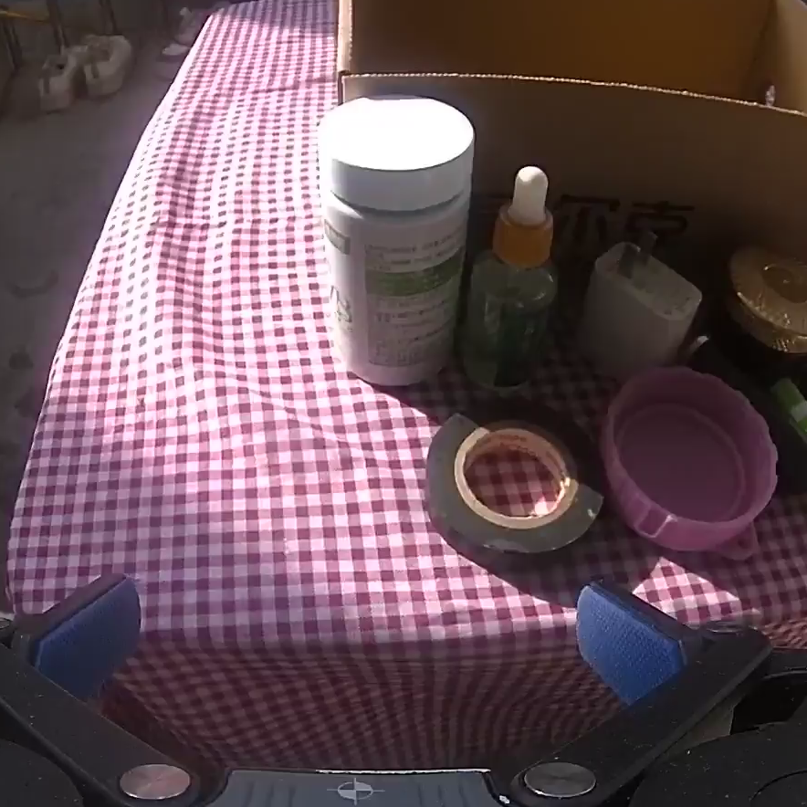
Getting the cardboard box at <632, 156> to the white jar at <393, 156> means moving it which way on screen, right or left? left
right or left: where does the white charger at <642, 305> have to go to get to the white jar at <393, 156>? left
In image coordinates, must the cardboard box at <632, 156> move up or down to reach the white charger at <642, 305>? down
